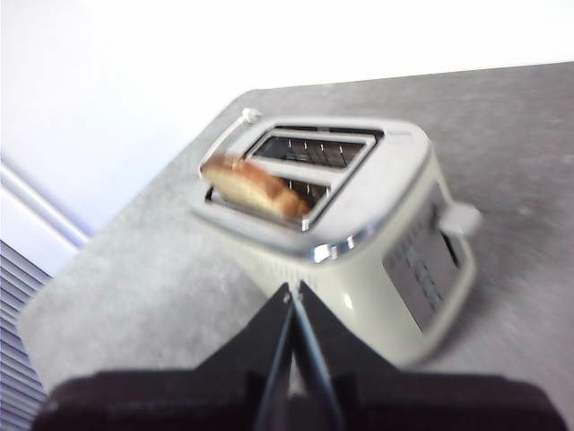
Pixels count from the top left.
range to the toaster at 385,225:
11.1 in.
3D dist the bread at 255,186 to the surface at 9,129:
47.6 in.
the bread at 255,186 depth (from camera):
12.8 in.
the surface at 219,75 z-depth:
44.8 in.
the surface at 80,157 camera depth:
51.6 in.
Distance (the surface at 541,59, the surface at 34,182):
53.8 in.
the surface at 435,341 camera depth:
14.1 in.
